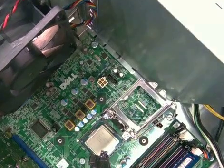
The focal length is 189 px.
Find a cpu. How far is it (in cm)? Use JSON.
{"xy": [101, 140], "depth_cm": 23.5}
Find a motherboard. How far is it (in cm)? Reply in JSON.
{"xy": [12, 135], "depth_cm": 23.7}
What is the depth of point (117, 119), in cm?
23.7
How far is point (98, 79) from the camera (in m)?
0.24
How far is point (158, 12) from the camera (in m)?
0.11
